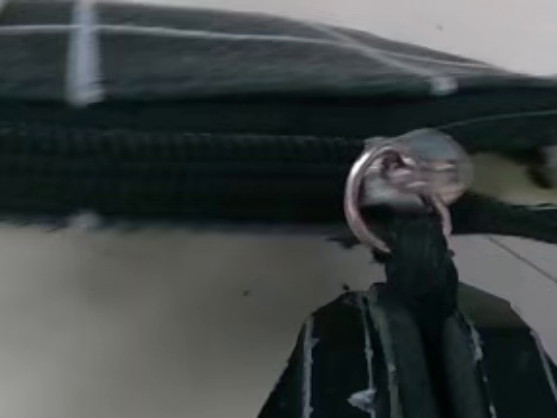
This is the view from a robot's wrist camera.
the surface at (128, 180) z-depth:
8.2 cm.
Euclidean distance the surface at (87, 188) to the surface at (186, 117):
1.3 cm.
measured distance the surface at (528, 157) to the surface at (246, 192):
3.6 cm.
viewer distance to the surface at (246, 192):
8.3 cm.
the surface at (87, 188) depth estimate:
8.1 cm.
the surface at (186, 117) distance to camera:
8.5 cm.
